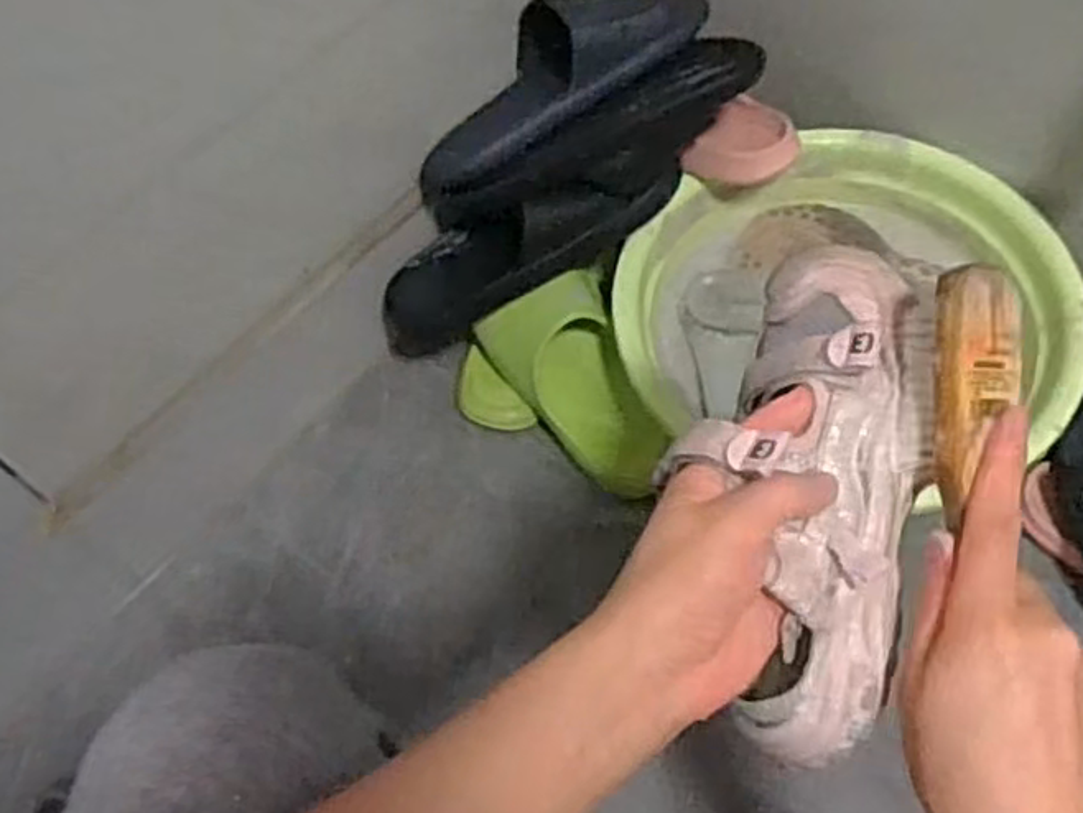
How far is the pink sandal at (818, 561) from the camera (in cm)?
43.2
